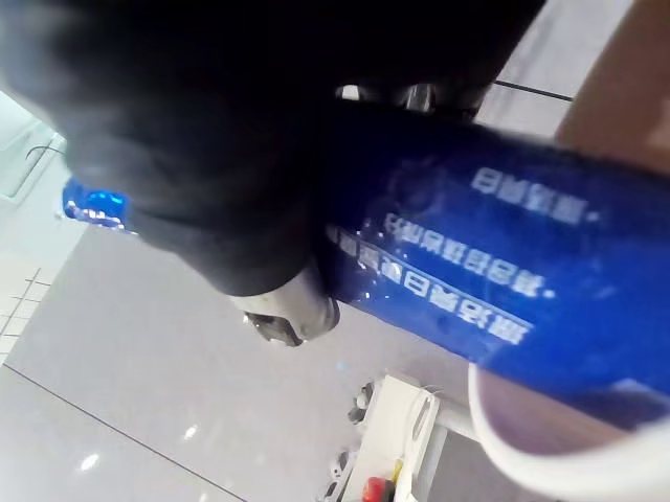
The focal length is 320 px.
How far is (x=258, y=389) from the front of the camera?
39.44 inches

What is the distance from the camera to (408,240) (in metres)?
0.074

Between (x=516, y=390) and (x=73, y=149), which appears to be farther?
(x=516, y=390)

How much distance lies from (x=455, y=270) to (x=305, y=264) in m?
0.037

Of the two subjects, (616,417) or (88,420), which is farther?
(88,420)

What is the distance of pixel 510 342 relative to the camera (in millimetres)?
72

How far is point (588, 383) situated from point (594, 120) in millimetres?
81

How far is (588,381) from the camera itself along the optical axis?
65mm

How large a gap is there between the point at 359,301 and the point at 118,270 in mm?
1092

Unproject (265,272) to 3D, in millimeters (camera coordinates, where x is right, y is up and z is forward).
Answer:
(-15, -2, 78)

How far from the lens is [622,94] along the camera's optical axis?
97 mm

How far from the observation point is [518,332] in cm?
6.9

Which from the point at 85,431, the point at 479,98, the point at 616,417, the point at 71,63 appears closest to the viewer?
the point at 71,63

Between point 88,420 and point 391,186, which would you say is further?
point 88,420

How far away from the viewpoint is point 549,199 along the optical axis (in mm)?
63

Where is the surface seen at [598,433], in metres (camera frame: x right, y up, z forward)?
(0.063, -0.039, 0.072)

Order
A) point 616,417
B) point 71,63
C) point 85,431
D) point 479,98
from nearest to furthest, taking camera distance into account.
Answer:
point 71,63, point 616,417, point 479,98, point 85,431

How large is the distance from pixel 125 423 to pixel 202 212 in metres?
1.214

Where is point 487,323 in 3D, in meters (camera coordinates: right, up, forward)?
(0.037, -0.014, 0.073)

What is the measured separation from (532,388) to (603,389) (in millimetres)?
14

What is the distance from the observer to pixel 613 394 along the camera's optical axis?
64mm

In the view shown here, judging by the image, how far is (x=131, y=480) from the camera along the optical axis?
0.969m
